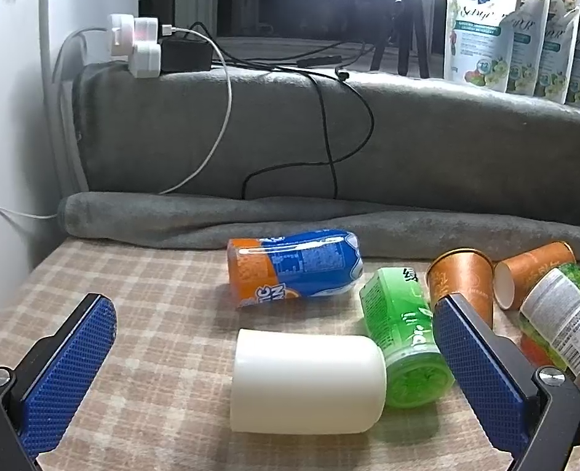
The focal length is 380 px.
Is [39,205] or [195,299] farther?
[39,205]

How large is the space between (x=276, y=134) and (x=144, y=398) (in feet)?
1.013

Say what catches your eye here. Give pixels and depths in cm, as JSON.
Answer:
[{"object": "white cup", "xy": [309, 381], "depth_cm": 22.0}]

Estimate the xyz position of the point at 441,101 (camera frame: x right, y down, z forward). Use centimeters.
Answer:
(17.8, -15.1, 39.5)

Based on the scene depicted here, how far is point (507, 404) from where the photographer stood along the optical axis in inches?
2.65

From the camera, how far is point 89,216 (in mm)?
422

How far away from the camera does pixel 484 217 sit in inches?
17.12

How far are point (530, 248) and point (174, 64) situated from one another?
501 millimetres

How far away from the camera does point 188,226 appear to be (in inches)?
17.08

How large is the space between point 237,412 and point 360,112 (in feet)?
1.083

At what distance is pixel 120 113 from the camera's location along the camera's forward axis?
0.419 meters

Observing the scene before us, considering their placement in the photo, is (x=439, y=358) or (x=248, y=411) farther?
(x=439, y=358)

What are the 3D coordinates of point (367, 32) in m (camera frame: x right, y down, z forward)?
(0.255, -0.638, 1.069)

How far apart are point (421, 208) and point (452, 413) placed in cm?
27.0

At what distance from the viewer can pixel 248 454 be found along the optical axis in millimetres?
230

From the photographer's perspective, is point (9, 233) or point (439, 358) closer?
point (439, 358)

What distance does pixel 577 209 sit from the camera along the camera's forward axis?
0.450 meters

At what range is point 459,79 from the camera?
50.0 centimetres
